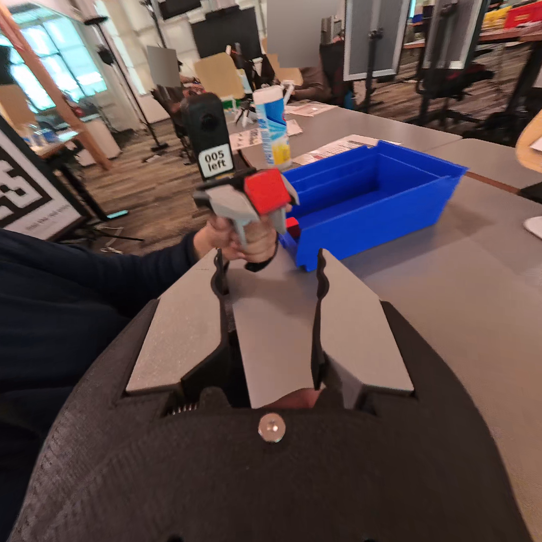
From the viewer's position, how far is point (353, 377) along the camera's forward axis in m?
0.06

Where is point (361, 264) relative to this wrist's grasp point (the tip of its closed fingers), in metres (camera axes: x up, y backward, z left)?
(-0.004, -0.239, -0.157)

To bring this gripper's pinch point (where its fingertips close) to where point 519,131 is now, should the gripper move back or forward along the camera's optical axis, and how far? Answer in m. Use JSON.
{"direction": "forward", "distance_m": 1.858}

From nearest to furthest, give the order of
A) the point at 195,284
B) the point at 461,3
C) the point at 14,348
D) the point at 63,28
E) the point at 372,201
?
1. the point at 195,284
2. the point at 14,348
3. the point at 372,201
4. the point at 461,3
5. the point at 63,28

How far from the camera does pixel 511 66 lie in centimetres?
355.7

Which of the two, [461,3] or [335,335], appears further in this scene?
[461,3]

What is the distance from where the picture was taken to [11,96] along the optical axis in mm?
1517

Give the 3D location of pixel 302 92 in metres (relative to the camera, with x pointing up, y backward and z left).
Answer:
(1.413, -1.803, -0.252)

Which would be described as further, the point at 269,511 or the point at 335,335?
the point at 335,335

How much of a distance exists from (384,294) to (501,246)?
0.684 feet

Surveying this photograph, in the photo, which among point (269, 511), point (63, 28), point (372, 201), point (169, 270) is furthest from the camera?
point (63, 28)

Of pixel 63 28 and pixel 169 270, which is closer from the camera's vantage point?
pixel 169 270

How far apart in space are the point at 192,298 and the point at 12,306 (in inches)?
11.31

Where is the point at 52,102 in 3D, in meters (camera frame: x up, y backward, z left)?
(2.899, -3.922, 3.761)

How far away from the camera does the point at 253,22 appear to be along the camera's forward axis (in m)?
4.28

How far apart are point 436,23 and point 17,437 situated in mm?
1459

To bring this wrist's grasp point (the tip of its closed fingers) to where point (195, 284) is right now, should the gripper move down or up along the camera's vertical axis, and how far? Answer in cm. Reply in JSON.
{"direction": "down", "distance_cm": 2.0}

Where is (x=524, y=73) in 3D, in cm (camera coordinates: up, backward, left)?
(165.9, -190.8, -212.3)

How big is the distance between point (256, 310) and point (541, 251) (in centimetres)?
43.7

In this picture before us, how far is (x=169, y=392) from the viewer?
6.0cm

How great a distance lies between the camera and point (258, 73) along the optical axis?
4.52 metres

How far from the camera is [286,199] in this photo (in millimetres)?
167

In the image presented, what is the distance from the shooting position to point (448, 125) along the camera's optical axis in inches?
104.83

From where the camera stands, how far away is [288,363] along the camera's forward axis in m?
0.30

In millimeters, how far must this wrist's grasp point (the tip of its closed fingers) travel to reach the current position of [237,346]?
286

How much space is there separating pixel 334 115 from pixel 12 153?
119.1cm

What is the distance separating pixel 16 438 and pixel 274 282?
32.8 cm
